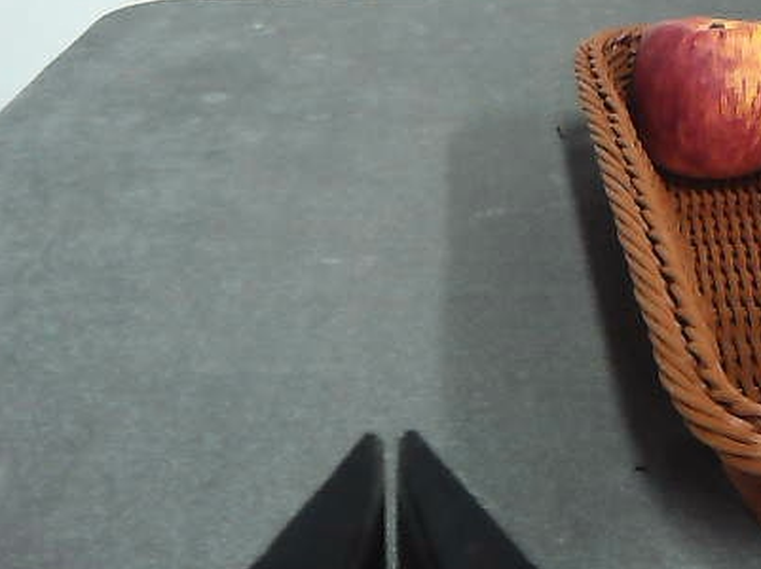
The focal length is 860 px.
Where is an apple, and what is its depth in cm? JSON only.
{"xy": [712, 90], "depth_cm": 35.8}
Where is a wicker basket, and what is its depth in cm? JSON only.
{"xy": [742, 264], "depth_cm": 34.0}
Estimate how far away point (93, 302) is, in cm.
35.9
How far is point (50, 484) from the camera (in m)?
0.276
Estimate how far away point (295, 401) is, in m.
0.303
